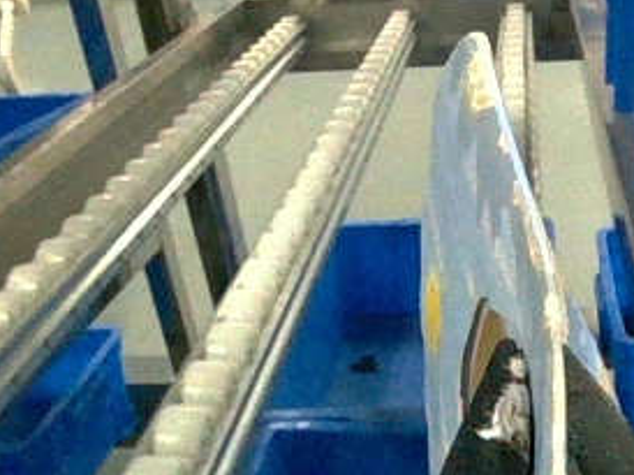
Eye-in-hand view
Is the spot at <109, 70> farther from the camera than the spot at <126, 147>, or is it the other way around? Reply in plain English.
Of the spot at <109, 70> and the spot at <126, 147>, the one farther from the camera is the spot at <109, 70>.
As seen in the photo, which lies farther from the camera: the spot at <482, 79> or the spot at <218, 408>? Reply in plain English.
Of the spot at <482, 79> and the spot at <218, 408>, the one with the larger depth is the spot at <218, 408>.
From where the camera stands, is the spot at <244, 107> or the spot at <614, 170> closer? Reply in plain English.
Depth-wise, of the spot at <244, 107> and the spot at <614, 170>, the nearer is the spot at <614, 170>.
What distance is the spot at <82, 123> from the camera at (meters)? Roughly is fine. Reply in plain English.
The z-distance from the camera to the spot at <82, 123> is 0.85 m.
